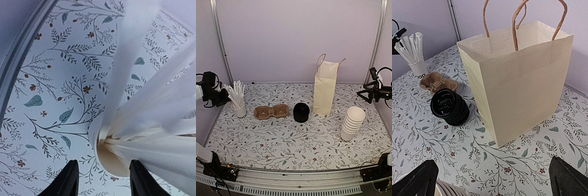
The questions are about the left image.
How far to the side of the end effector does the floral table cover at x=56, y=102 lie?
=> Left 0.082 meters.
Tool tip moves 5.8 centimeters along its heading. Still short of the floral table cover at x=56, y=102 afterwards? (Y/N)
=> Y.
